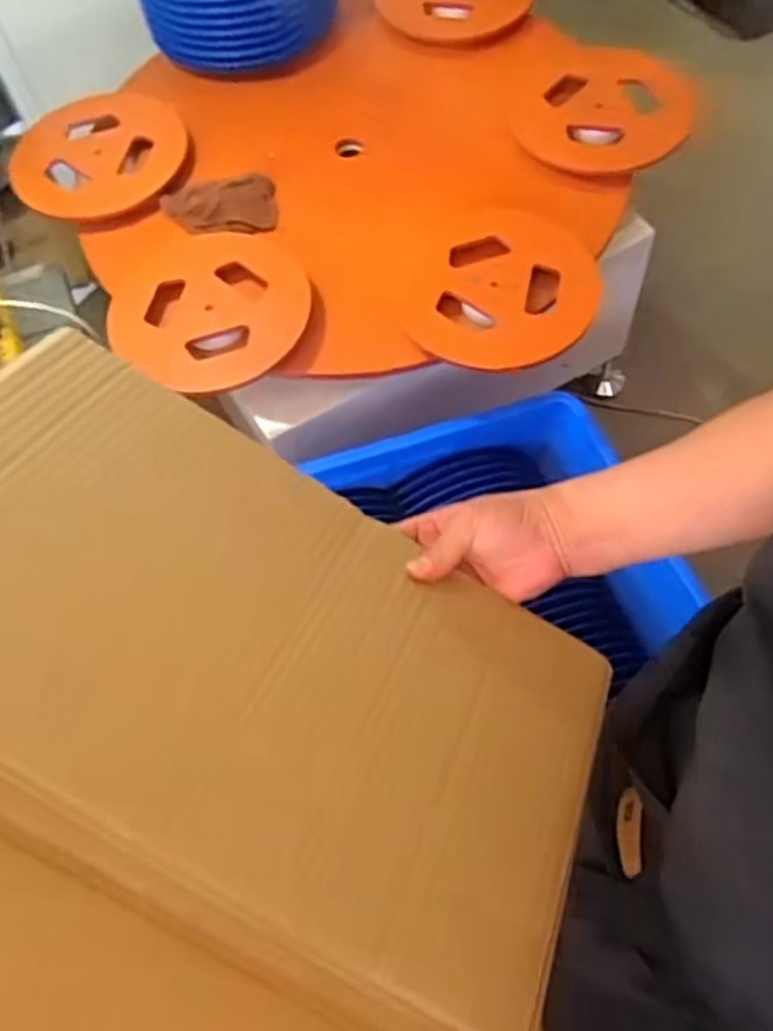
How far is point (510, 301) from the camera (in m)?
1.10
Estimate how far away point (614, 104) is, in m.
1.23
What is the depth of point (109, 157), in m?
1.25
